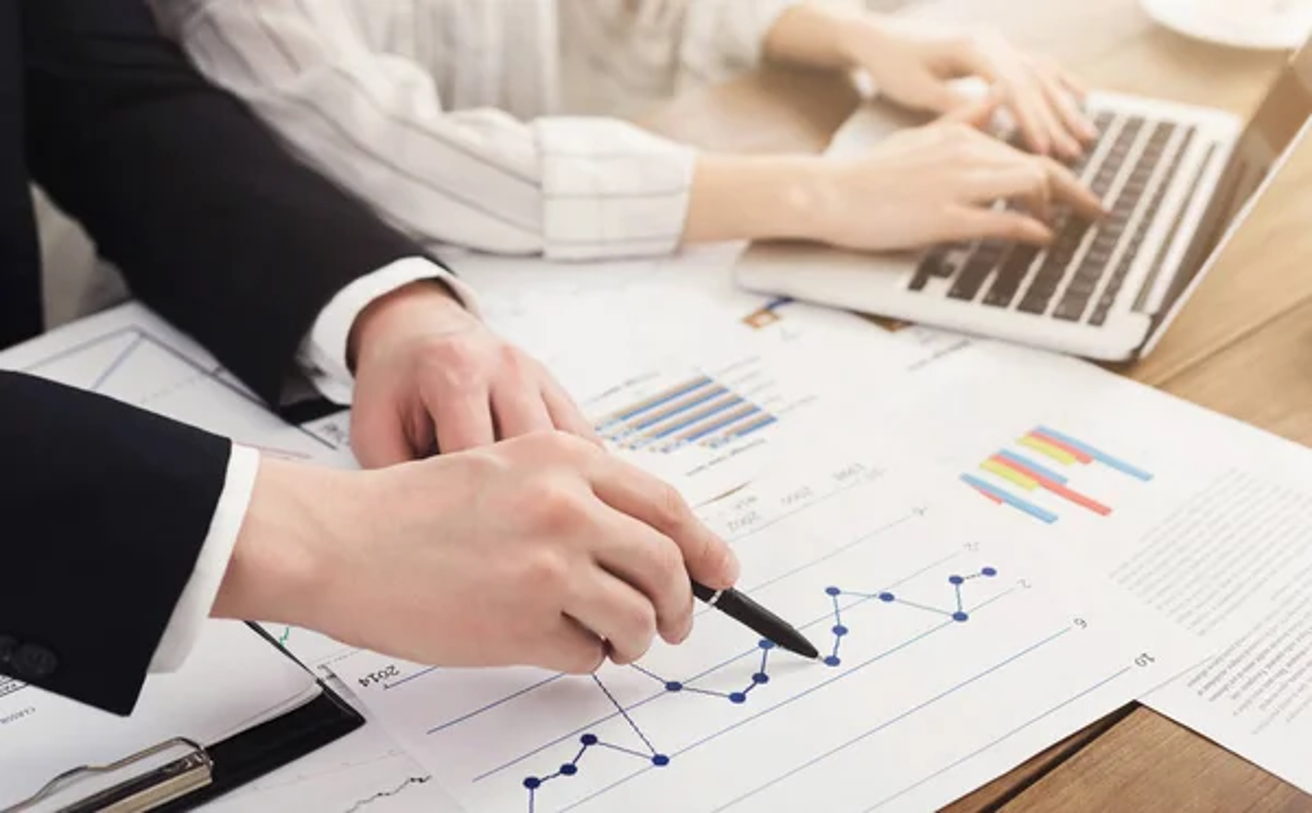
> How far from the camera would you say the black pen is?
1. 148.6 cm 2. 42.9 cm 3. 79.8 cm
3.
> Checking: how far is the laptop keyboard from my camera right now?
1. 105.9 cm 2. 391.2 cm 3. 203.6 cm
1.
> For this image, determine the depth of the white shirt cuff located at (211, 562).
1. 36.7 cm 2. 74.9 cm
2.
